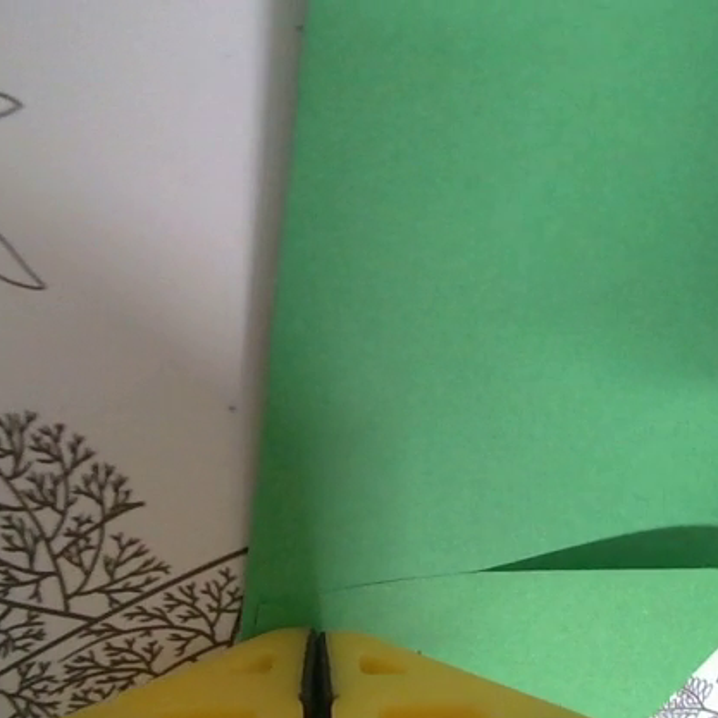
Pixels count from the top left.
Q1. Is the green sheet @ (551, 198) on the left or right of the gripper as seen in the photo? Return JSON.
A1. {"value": "right"}

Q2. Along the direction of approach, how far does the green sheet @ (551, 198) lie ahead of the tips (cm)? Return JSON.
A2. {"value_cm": 2.7}

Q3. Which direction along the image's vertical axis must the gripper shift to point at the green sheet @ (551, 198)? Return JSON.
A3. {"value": "up"}

